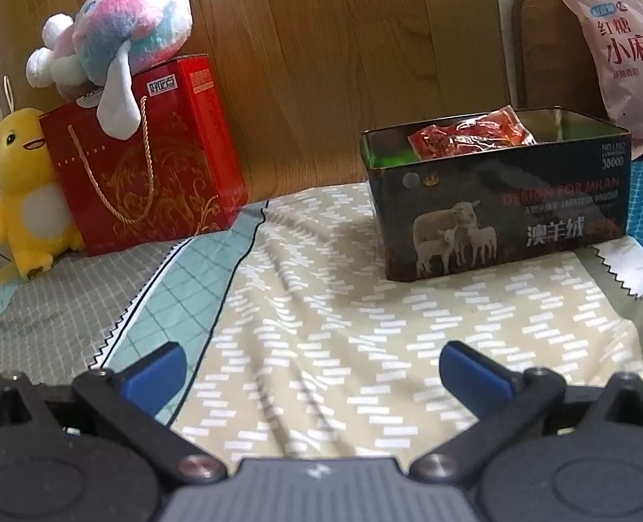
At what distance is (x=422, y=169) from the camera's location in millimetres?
237

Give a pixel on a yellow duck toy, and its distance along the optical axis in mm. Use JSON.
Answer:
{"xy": [21, 193], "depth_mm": 407}

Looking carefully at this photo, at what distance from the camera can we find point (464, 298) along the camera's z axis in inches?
9.55

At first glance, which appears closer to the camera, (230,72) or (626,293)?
(626,293)

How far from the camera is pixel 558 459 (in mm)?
54

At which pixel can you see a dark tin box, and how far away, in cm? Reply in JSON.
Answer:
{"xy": [515, 210], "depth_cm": 24.5}

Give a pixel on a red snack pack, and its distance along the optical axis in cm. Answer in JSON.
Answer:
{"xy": [469, 134], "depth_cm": 28.7}

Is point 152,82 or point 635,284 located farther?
point 152,82

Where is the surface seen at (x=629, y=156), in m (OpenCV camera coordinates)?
(0.223, -0.074, 0.222)

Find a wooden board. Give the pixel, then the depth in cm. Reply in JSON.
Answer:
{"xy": [309, 14], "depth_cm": 40.6}

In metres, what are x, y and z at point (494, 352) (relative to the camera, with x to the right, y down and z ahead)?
(0.093, 0.050, 0.199)

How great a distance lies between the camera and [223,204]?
0.43 meters

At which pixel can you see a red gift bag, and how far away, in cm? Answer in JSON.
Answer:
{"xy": [146, 161], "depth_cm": 40.5}

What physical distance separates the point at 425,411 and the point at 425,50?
16.04 inches

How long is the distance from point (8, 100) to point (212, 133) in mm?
328

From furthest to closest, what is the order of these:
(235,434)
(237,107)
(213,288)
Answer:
(237,107) → (213,288) → (235,434)

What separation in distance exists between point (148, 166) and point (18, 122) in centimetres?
21.4

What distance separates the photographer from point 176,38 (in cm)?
36.2

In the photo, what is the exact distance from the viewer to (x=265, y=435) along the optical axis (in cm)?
18.9

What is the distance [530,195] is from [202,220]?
340 mm

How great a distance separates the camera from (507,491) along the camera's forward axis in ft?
0.16

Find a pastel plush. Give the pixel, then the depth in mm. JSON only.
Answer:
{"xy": [119, 25], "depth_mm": 300}

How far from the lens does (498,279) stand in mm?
248
